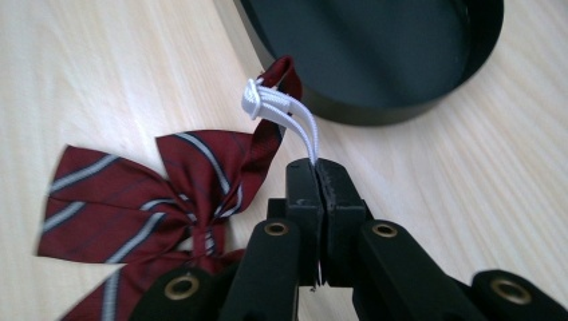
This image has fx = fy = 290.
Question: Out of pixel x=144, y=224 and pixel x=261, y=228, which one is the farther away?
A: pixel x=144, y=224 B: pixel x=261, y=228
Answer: A

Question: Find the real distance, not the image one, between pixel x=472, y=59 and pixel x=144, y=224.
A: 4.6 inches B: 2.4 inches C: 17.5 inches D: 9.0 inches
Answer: D

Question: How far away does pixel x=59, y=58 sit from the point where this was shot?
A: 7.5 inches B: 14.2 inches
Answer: A

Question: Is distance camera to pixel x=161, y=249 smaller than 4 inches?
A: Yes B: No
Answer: B

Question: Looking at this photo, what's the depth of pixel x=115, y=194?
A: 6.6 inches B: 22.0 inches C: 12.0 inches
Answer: A

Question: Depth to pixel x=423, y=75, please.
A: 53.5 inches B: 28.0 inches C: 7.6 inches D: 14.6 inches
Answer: C

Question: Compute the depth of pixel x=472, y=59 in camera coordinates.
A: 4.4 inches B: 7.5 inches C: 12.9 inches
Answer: B

